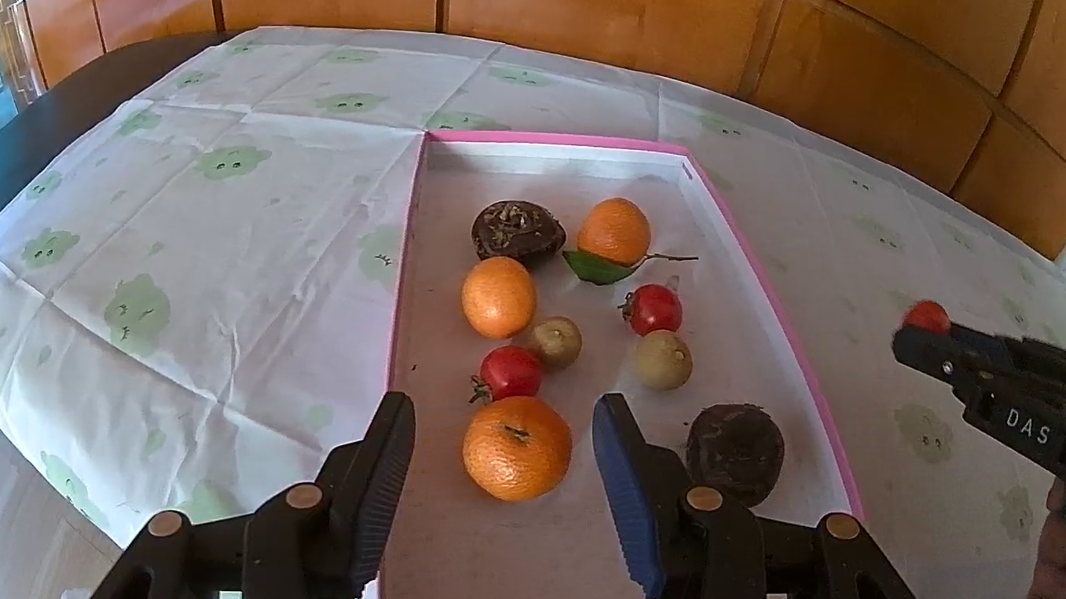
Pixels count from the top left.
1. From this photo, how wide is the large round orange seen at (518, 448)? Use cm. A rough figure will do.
About 4 cm.
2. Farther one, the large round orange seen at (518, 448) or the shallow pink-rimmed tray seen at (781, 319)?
The shallow pink-rimmed tray is deeper.
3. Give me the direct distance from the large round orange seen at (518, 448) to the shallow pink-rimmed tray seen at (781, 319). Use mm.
Straight line: 157 mm.
